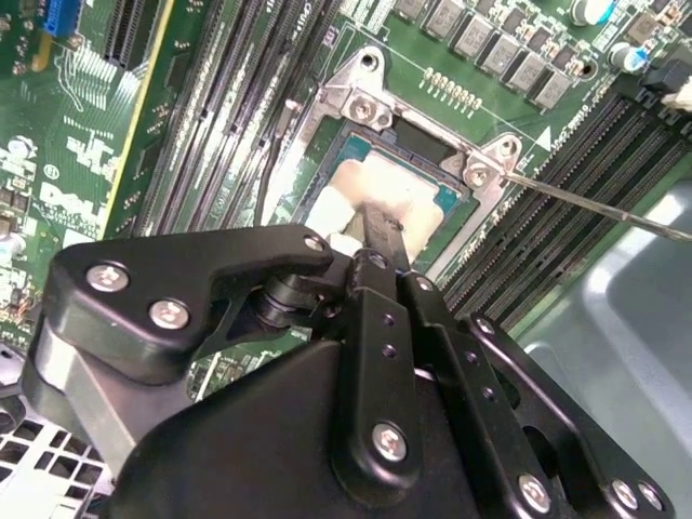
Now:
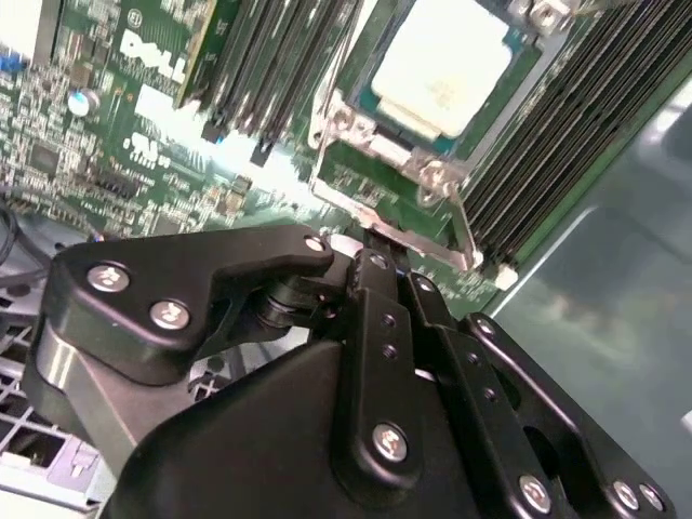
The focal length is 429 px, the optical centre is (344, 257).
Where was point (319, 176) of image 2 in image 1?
hidden
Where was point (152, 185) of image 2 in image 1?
hidden
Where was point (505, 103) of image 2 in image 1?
[444, 248]
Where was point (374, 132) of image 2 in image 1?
hidden
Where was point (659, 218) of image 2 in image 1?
[590, 385]
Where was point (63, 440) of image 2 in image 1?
out of view
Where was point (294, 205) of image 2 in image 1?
hidden
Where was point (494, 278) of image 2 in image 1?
hidden
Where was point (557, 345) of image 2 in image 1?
hidden
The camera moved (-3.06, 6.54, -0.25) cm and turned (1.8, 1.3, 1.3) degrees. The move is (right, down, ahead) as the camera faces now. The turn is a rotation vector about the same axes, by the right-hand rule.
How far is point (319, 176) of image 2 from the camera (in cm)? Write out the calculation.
In image 1: hidden, so can't triangulate
Depth by eye ≈ 19.4 cm
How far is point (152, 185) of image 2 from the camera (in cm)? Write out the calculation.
In image 1: hidden, so can't triangulate
Depth by eye ≈ 19.6 cm
